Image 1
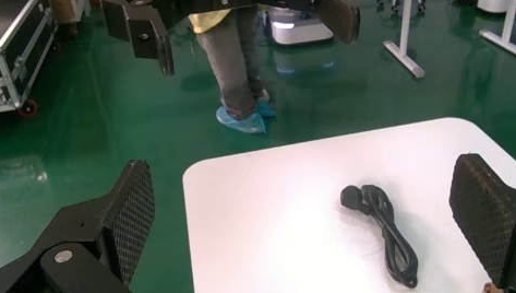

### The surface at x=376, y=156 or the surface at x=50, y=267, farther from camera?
the surface at x=376, y=156

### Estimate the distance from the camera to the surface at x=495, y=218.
12.1 cm

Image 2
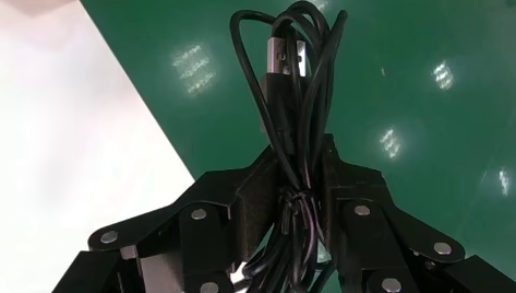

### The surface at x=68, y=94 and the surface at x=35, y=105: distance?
2.7 cm

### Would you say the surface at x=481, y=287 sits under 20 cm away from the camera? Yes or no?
yes

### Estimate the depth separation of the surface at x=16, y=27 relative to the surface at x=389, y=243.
26.8 cm

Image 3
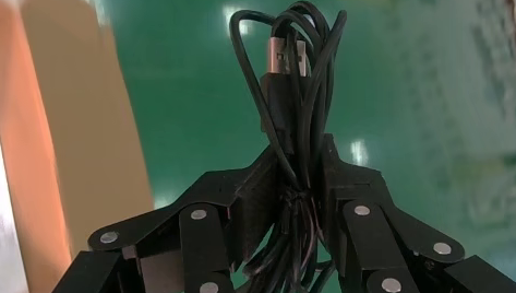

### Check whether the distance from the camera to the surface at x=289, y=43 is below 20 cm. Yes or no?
yes

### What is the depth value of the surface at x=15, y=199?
38.7 cm

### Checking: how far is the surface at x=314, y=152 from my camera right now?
14.5 cm

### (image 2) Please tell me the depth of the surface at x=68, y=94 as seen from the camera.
38.1 cm

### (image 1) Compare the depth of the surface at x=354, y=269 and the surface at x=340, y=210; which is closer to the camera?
the surface at x=354, y=269

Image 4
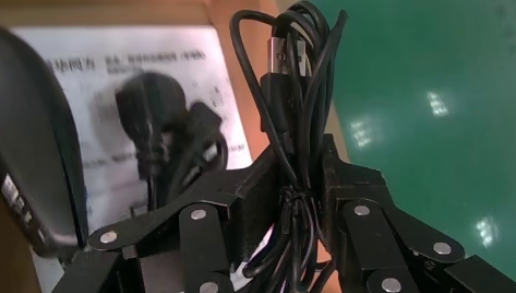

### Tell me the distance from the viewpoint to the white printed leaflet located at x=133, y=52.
28.6 cm

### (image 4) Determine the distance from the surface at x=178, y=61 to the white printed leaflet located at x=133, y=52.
3.1 cm

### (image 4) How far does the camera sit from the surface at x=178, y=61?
30.6 cm

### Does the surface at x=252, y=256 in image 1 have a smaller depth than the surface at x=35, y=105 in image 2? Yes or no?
no

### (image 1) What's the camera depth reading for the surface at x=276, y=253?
70.8 cm

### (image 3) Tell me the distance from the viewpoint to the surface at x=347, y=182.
12.6 cm

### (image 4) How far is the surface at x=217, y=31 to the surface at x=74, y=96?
11.5 cm

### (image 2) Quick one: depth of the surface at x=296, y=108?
14.9 cm

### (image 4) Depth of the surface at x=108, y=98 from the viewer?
27.0 cm

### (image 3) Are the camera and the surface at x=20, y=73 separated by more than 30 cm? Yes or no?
yes

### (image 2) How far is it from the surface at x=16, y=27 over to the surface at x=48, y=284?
19.4 cm

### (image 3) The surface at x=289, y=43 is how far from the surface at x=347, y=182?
5.2 cm

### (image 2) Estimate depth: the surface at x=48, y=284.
34.4 cm

